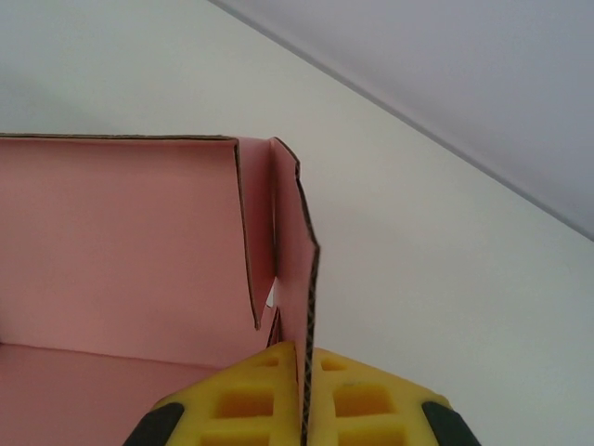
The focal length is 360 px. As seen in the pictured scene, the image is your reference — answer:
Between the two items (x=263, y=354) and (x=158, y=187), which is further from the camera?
(x=158, y=187)

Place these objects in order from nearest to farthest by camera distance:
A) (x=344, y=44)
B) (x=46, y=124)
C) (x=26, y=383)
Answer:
1. (x=26, y=383)
2. (x=46, y=124)
3. (x=344, y=44)

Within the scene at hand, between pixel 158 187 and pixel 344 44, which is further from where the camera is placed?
pixel 344 44

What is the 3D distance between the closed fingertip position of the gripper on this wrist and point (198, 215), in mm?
76

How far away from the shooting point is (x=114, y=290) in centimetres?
16.2

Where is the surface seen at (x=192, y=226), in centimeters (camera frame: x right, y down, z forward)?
(-4.3, 0.2, 14.7)

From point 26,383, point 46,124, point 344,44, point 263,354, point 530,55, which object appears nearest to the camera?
point 263,354

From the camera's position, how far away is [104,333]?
17.3 centimetres

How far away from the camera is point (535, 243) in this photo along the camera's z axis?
0.478m

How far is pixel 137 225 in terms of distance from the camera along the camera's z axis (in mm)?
148

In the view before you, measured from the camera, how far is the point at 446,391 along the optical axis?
0.324 metres

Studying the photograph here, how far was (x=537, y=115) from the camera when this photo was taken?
46.6 cm

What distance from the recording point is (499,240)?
0.453 m

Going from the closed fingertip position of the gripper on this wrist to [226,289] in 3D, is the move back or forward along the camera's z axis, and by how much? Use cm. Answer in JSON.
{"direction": "forward", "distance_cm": 6.6}

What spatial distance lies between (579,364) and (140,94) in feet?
1.806

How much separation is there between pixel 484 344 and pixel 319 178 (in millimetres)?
238

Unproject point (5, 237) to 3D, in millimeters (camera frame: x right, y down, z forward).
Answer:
(-125, 6, 152)

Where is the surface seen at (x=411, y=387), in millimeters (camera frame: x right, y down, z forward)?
(22, 32, 69)

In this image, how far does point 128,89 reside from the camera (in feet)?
1.123

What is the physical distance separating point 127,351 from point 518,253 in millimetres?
458

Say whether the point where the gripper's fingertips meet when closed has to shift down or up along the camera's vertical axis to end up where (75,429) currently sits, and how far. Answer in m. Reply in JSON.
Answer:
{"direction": "down", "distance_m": 0.051}

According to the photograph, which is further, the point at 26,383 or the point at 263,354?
the point at 26,383

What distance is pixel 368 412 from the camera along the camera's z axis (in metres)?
0.072

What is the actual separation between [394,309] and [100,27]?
405 mm

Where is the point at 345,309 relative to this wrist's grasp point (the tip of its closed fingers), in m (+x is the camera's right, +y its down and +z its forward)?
(0.041, 0.042, 0.230)

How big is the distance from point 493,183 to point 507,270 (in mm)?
137

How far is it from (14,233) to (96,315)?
0.049 m
